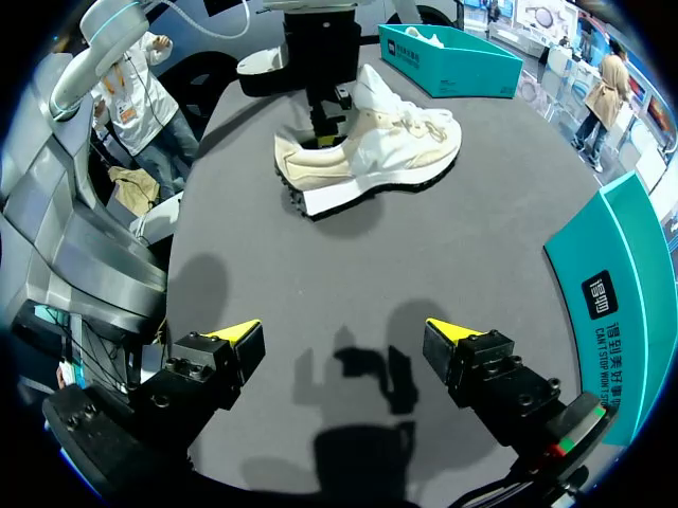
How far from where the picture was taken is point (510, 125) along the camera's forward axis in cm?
35.9

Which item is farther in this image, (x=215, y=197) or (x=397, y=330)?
(x=215, y=197)

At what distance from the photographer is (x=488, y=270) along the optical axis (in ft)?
0.799

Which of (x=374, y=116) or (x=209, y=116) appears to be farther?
(x=209, y=116)

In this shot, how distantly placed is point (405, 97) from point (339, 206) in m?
0.349

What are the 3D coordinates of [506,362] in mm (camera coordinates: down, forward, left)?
(44, 58, -61)

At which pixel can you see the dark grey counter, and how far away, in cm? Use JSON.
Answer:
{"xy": [445, 255], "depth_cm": 26.3}

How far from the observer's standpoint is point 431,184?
313mm

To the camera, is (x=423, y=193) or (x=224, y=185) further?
(x=224, y=185)

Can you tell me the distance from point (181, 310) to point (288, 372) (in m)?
0.208

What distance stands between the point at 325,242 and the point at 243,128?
1.351ft

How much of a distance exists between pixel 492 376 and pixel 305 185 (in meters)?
0.261

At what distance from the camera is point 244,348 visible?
84 millimetres

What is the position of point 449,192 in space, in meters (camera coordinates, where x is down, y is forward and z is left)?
(-0.077, 0.303, -0.158)

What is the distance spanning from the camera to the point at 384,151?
25.2 centimetres

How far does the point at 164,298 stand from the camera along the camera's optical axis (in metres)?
0.541

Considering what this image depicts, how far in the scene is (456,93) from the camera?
0.412 m

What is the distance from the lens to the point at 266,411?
20.6 cm
